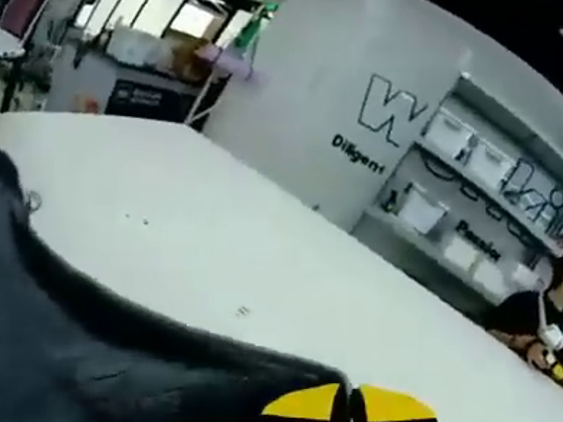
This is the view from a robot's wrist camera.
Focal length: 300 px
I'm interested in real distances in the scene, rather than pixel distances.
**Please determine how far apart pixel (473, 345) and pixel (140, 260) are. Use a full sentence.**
The segment joining pixel (473, 345) and pixel (140, 260) has a length of 0.75 metres.

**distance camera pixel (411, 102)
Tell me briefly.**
Along the camera's viewing axis, pixel (411, 102) is 2.25 metres out.

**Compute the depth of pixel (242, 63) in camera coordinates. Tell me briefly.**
Pixel (242, 63) is at a depth of 2.16 metres.

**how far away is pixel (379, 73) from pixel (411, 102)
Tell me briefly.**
distance from pixel (411, 102) to pixel (379, 73) is roughly 0.36 metres

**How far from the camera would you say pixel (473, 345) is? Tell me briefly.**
The depth of pixel (473, 345) is 0.60 metres.

